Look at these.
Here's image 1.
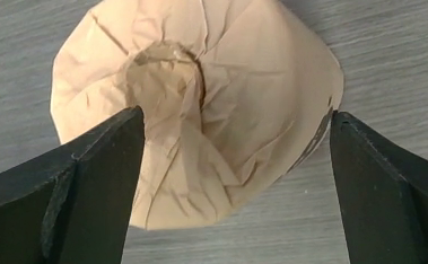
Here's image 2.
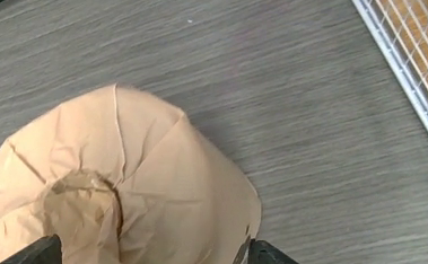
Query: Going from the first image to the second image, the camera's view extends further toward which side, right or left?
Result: right
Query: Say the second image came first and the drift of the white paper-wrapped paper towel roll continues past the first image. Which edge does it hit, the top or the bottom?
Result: the top
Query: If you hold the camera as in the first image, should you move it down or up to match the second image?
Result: up
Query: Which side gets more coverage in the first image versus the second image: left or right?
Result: left
